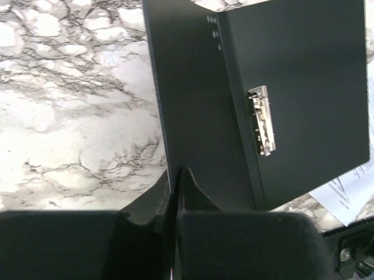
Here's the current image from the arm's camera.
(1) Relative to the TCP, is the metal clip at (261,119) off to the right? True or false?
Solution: True
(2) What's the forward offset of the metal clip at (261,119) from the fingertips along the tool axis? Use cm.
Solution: 15.3
